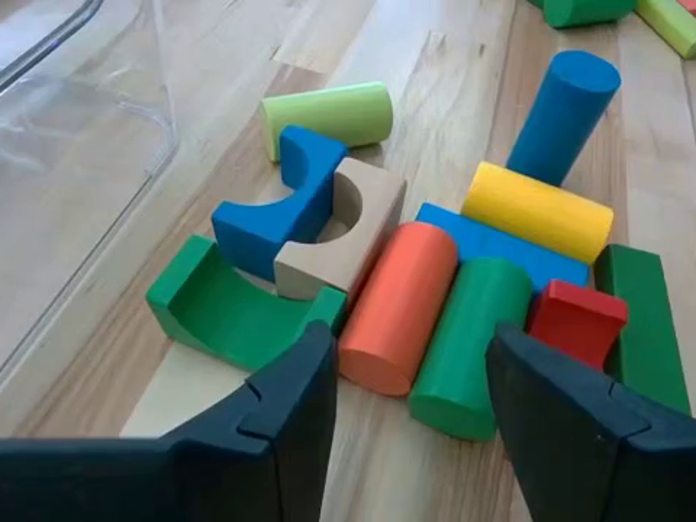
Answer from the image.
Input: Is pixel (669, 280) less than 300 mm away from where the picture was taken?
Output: Yes.
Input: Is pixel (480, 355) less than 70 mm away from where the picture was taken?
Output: No.
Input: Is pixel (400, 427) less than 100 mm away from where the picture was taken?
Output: No.
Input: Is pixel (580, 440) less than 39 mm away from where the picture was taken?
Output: No.
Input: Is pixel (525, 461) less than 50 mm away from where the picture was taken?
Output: No.
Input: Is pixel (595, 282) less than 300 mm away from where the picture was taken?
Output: Yes.
